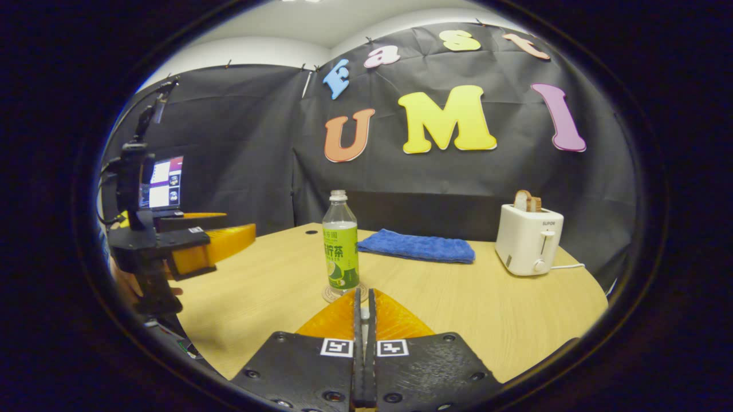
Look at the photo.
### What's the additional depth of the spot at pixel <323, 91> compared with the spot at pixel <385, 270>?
around 508 mm

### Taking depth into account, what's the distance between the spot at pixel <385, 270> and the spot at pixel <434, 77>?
around 839 mm

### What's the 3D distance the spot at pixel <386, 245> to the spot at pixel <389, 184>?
around 296 mm

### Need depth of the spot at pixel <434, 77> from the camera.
around 531 mm

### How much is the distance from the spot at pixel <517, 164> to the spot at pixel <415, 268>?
around 490 mm

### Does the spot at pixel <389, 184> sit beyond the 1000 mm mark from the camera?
no

